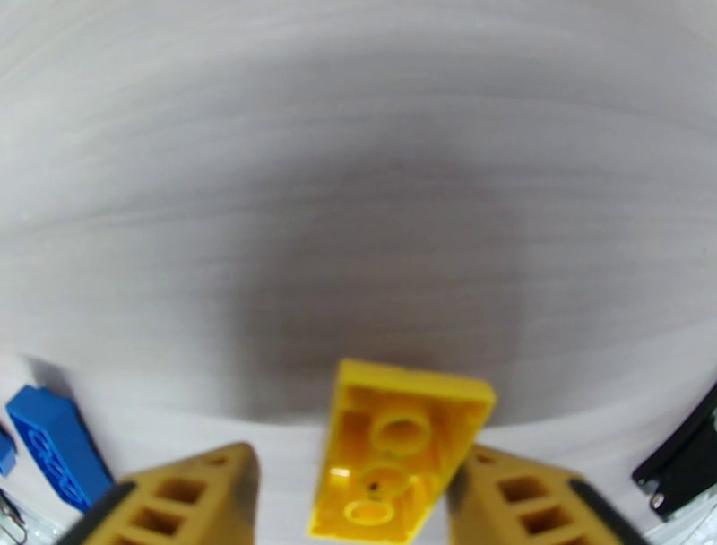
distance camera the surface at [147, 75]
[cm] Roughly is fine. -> 7 cm.
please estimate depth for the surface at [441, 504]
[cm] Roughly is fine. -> 12 cm.
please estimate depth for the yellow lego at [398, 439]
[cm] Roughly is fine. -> 7 cm.
